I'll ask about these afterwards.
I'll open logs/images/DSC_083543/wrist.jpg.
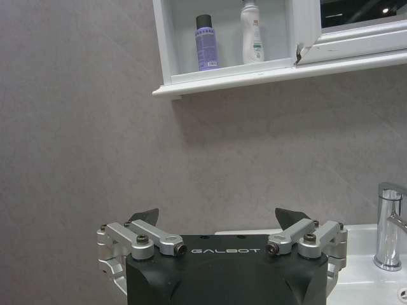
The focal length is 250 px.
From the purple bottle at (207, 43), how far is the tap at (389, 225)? About 563 mm
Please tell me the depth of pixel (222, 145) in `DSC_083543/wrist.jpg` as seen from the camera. About 626 mm
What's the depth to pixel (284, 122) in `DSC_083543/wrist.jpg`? About 592 mm
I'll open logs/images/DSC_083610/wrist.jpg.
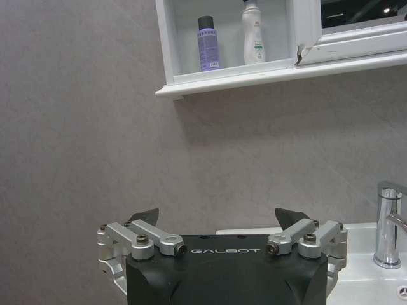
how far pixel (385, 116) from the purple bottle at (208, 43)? About 435 mm
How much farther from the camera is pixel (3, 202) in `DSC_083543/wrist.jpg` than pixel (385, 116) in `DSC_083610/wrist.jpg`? 202 mm
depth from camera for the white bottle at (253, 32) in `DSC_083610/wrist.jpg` About 566 mm
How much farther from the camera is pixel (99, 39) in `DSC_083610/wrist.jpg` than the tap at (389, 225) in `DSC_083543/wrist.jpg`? 91 mm
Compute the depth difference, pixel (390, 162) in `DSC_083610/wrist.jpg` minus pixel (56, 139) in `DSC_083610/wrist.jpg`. About -123 mm
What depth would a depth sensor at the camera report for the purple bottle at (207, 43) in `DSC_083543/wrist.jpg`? About 553 mm
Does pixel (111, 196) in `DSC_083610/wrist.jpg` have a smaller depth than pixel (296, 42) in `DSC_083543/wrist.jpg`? No
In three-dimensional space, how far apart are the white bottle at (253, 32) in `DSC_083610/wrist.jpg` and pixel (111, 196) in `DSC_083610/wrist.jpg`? About 573 mm
